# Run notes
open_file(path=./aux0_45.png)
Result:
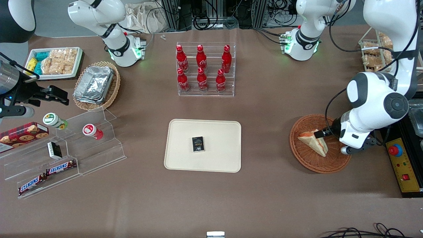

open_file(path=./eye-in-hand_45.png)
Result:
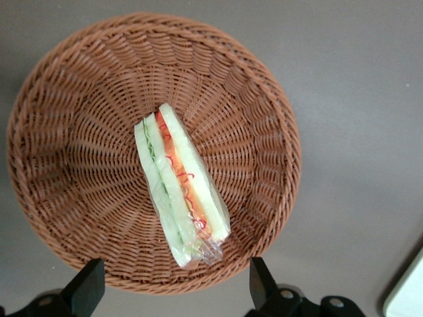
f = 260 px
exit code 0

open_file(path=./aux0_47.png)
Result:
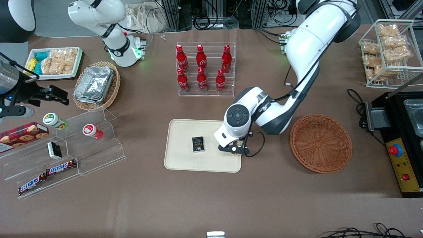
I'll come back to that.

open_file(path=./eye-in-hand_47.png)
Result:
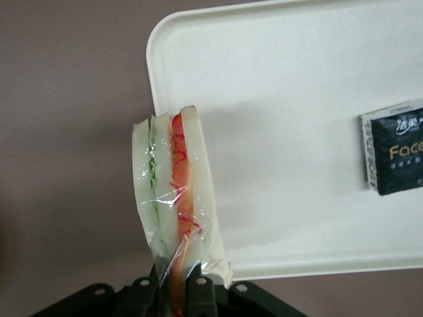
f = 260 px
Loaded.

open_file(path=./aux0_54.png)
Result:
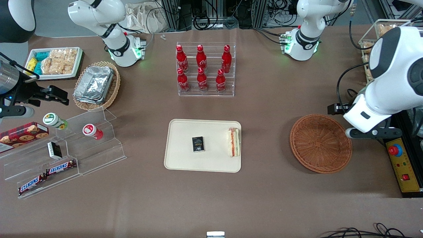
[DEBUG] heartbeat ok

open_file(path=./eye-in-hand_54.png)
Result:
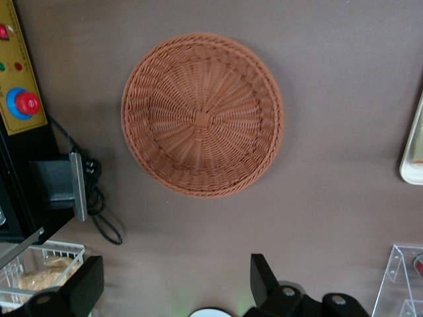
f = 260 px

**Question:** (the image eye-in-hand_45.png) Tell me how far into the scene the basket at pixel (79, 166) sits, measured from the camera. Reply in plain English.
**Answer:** Maybe 29.4cm.

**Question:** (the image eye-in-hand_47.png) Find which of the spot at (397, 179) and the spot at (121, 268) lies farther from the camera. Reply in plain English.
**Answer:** Probably the spot at (121, 268).

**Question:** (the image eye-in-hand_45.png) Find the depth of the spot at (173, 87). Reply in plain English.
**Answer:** Estimated at 28.0cm.

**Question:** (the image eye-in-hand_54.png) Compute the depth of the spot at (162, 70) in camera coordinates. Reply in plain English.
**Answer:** The camera is 46.1cm from the spot at (162, 70).

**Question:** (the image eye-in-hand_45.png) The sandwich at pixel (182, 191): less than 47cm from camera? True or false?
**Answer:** True

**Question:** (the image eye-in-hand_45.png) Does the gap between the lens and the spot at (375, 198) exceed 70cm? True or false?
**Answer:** False

